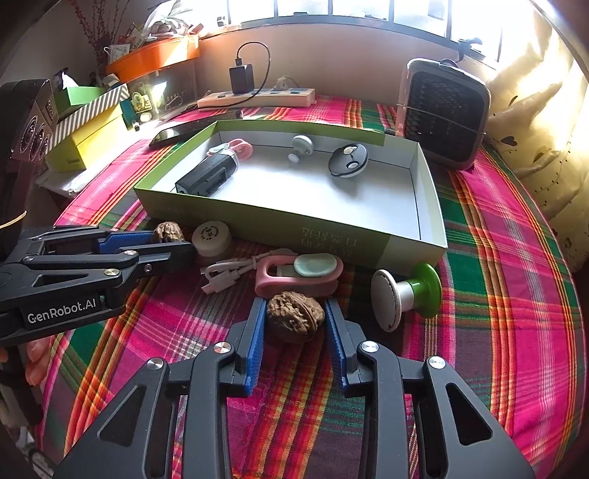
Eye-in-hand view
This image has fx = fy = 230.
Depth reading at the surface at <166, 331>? roughly 4.7 inches
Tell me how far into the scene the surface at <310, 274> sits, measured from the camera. roughly 4.6 inches
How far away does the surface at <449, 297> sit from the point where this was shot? roughly 5.0 inches
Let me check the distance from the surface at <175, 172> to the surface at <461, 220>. roughly 11.4 inches
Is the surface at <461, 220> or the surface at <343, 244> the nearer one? the surface at <343, 244>
